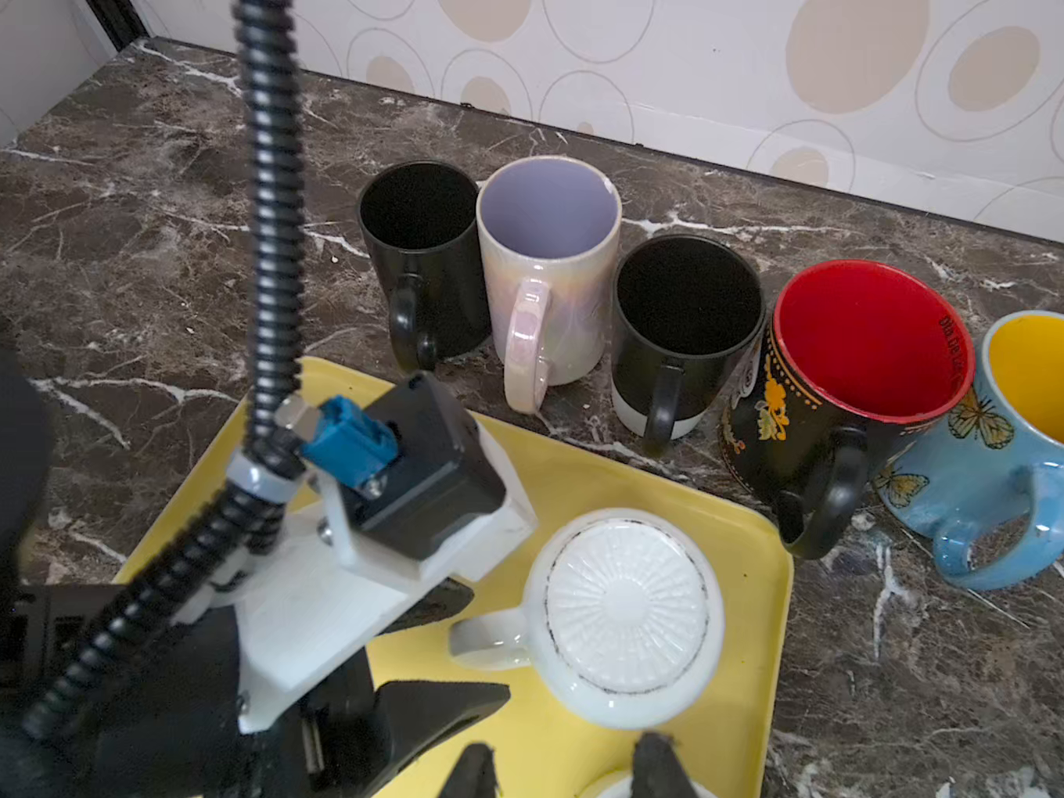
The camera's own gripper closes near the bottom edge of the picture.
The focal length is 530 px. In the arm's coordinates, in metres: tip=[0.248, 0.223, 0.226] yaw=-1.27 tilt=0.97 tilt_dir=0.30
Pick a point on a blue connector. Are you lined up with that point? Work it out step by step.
Blue connector: pixel (349, 443)
Going straight down, the gripper lands at: (561, 771)
Offset right in the picture ≈ -0.044 m
Offset up in the picture ≈ 0.057 m
Picture right, in the arm's axes = (cos(yaw), sin(yaw)) = (cos(-1.27), sin(-1.27)) = (0.296, -0.955)
Picture up, in the arm's axes = (-sin(yaw), cos(yaw)) = (0.955, 0.296)
Move = offset right × picture right + offset up × picture up = -0.044 × (0.296, -0.955) + 0.057 × (0.955, 0.296) = (0.041, 0.059) m
New position = tip + move = (0.248, 0.223) + (0.041, 0.059) = (0.289, 0.282) m
Length of the move = √(0.041² + 0.059²) = 0.072 m
Lined up (within 0.02 m)? 0.072 ≥ 0.02, so no
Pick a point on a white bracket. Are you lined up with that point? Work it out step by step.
White bracket: pixel (318, 620)
Going straight down, the gripper lands at: (561, 771)
Offset right in the picture ≈ -0.062 m
Offset up in the picture ≈ 0.031 m
Picture right, in the arm's axes = (cos(yaw), sin(yaw)) = (cos(-1.27), sin(-1.27)) = (0.296, -0.955)
Picture up, in the arm's axes = (-sin(yaw), cos(yaw)) = (0.955, 0.296)
Move = offset right × picture right + offset up × picture up = -0.062 × (0.296, -0.955) + 0.031 × (0.955, 0.296) = (0.011, 0.068) m
New position = tip + move = (0.248, 0.223) + (0.011, 0.068) = (0.259, 0.291) m
Length of the move = √(0.011² + 0.068²) = 0.069 m
Lined up (within 0.02 m)? 0.069 ≥ 0.02, so no
